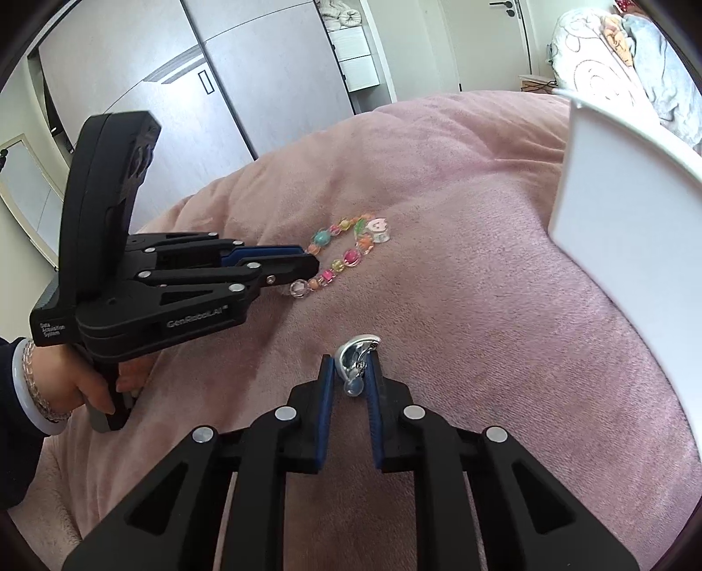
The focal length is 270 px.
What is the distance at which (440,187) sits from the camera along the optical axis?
0.19 metres

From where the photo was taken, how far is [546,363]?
99mm

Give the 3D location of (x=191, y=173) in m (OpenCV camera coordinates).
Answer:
(-0.846, -0.630, 1.148)

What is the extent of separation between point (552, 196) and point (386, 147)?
6.11 inches

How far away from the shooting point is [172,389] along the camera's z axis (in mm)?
144

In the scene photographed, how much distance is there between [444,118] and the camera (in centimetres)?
23.8

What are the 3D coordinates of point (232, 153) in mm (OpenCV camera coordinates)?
(-615, -717, 1173)

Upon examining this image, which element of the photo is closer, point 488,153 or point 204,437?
point 204,437

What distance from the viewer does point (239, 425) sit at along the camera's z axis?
12.5 centimetres

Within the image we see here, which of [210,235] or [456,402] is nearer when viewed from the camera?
[456,402]

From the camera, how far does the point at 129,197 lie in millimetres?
96

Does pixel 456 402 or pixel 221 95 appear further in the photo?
pixel 221 95

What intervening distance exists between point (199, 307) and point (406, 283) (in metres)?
0.11

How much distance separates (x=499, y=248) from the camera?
143 mm

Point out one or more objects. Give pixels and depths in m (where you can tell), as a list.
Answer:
- white bangle (26,395)
- silver pendant (356,356): 0.120 m

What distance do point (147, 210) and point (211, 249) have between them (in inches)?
59.92

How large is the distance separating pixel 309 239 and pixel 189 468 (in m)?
0.17

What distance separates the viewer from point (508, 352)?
0.11 m
